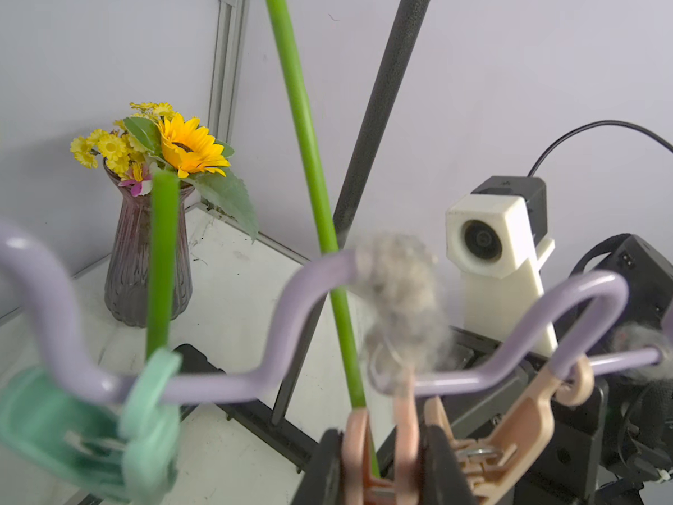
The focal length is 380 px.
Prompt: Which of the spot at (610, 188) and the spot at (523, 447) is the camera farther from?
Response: The spot at (610, 188).

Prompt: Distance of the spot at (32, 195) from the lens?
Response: 496 millimetres.

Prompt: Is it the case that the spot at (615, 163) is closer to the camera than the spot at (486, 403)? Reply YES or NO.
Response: NO.

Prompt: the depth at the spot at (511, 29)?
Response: 475 millimetres.

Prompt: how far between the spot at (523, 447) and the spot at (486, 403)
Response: 46 millimetres.

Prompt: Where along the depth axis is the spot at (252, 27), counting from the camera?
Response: 627 millimetres.

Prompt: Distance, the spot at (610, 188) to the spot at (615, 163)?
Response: 36 millimetres.

